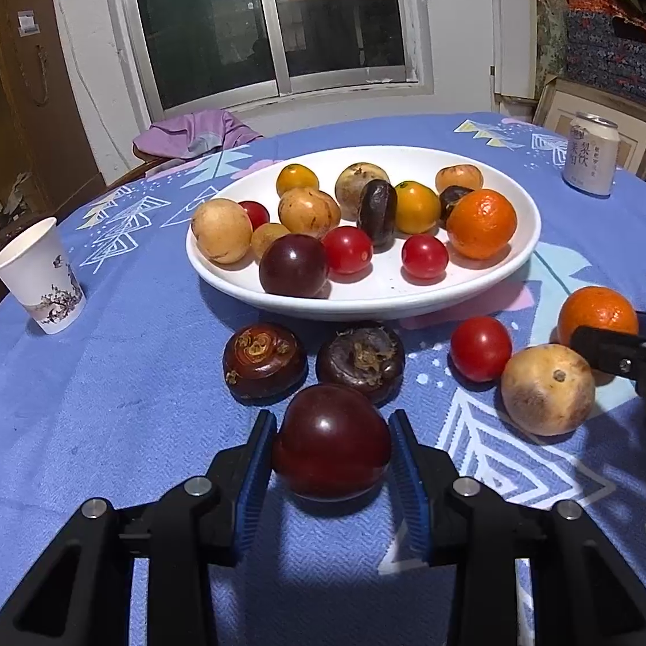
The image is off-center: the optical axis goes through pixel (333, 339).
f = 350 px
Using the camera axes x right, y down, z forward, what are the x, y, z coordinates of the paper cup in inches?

(-9.0, -2.1, 7.7)

